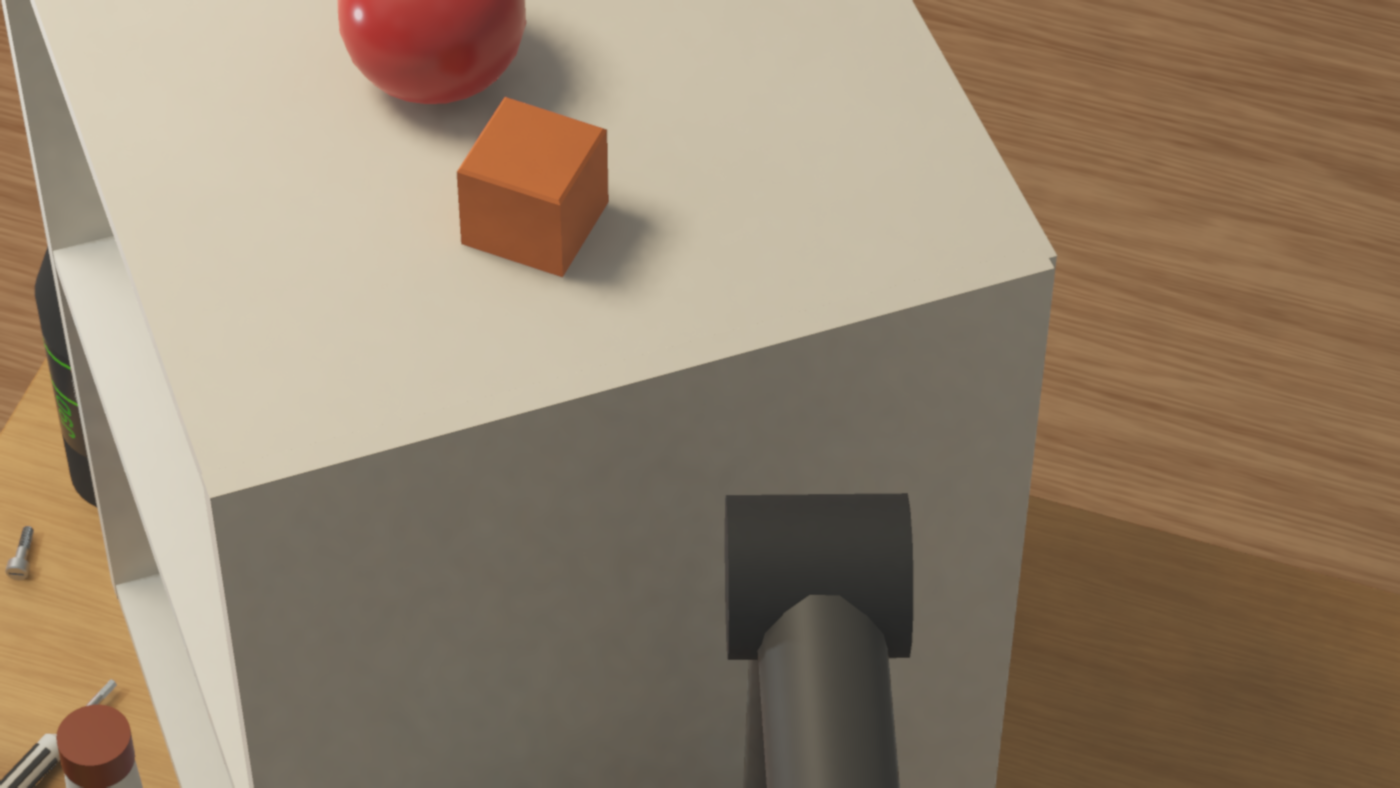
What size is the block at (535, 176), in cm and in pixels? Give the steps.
True size ≈ 5.4 cm
Edge pixels: (509, 259), (556, 113)
Size in pixels = √((556 - 509)² + (259 - 113)²) = 153 px
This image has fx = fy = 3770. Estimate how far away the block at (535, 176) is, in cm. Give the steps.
Depth = focal length · true size / size in pixels = 3770 · 5.4 / 153 = 133.1 cm
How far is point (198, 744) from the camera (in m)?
1.788
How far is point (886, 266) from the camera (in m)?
1.330
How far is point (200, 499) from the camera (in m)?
1.572
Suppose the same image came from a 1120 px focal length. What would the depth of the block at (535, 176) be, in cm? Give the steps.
Depth = focal length · true size / size in pixels = 1120 · 5.4 / 153 = 39.5 cm
